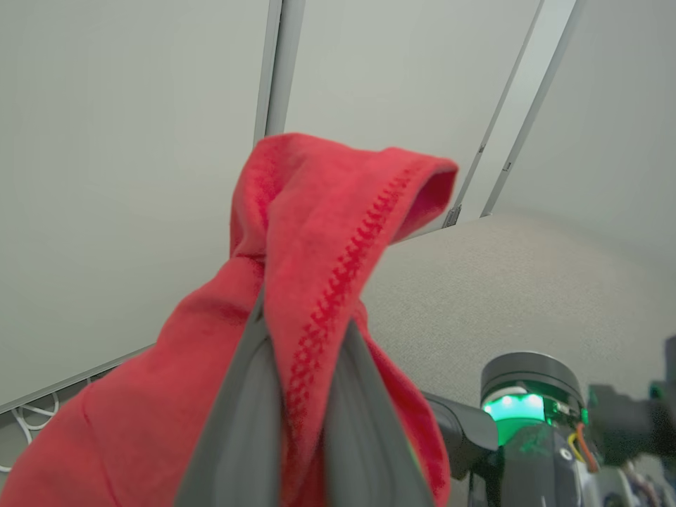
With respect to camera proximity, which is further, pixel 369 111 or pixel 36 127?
pixel 369 111

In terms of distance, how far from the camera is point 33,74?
370 millimetres

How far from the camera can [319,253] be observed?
7.1cm

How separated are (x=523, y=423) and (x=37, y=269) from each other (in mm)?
631

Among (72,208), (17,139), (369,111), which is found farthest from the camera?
(369,111)

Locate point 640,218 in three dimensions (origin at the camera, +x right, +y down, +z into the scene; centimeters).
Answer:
(96.3, -11.1, 113.6)

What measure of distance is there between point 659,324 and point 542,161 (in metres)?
0.795

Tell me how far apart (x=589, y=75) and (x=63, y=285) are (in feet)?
5.143

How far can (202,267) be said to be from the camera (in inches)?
28.23

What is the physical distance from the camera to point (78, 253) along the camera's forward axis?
51.1 cm

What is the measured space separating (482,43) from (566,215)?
68.2 cm

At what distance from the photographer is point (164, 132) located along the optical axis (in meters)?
0.522

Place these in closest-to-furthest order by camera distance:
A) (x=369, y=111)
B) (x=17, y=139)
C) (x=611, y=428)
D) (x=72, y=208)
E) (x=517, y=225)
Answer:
(x=611, y=428) < (x=17, y=139) < (x=72, y=208) < (x=369, y=111) < (x=517, y=225)

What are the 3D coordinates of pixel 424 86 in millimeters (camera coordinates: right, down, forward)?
(244, -470, 971)

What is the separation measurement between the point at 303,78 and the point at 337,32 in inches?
4.67

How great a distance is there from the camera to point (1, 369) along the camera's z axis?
1.641ft

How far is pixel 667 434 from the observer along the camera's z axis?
68 millimetres

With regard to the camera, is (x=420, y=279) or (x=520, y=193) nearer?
(x=420, y=279)

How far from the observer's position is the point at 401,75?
874 mm

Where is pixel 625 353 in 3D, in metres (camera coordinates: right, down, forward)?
(0.460, 0.161, 0.574)

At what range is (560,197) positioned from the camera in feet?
4.261

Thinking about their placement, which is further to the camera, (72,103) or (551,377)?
(72,103)

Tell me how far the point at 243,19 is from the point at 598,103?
1.191 m
